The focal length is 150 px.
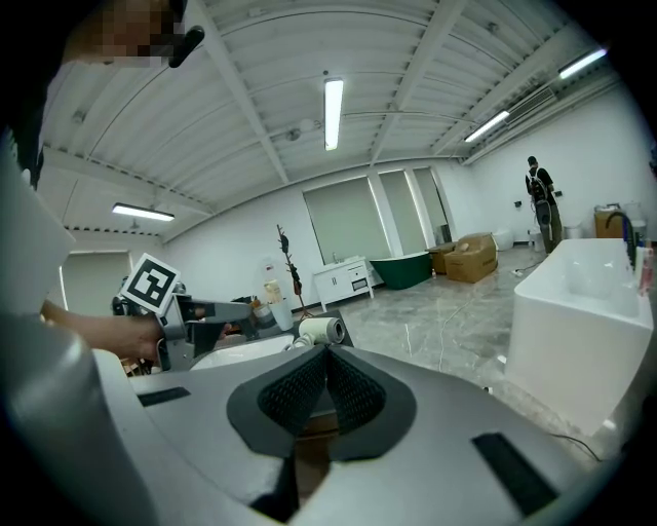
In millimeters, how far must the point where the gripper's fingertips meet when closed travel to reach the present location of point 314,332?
359

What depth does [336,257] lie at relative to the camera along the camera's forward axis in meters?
3.234

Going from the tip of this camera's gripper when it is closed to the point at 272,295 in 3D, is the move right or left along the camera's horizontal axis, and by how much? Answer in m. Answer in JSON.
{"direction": "left", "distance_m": 0.217}

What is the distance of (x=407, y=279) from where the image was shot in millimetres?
2725

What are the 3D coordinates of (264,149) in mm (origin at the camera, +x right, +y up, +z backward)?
(-1011, 1804, -1969)

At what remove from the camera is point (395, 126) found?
6.992ft

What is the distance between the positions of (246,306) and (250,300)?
3.329m

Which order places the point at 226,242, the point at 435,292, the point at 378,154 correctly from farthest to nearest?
the point at 226,242 > the point at 378,154 > the point at 435,292

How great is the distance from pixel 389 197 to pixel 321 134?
6.909 feet

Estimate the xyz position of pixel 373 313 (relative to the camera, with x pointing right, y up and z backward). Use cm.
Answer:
(64.7, -71.6, -219.1)

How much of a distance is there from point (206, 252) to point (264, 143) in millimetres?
2785

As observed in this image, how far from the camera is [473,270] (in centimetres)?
187.5

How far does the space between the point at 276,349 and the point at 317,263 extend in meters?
2.781

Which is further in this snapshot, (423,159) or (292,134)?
(423,159)

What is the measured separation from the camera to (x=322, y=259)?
330.8cm

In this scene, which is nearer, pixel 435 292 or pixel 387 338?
pixel 387 338

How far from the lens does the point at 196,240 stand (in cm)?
304.9

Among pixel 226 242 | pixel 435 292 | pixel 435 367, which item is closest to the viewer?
pixel 435 367

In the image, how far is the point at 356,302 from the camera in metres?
2.856

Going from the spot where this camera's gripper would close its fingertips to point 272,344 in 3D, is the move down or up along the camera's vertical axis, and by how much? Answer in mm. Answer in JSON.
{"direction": "down", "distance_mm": 244}

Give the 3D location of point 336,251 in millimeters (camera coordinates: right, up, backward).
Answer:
(148, 314, -3362)

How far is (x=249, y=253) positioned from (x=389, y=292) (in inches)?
118.11

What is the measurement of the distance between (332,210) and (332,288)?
170.9 centimetres

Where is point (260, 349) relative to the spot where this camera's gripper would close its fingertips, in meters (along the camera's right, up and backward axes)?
(-0.253, -0.263, -0.405)

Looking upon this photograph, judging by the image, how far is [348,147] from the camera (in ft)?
8.458

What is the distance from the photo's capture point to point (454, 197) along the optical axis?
10.983 ft

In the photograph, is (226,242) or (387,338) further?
(226,242)
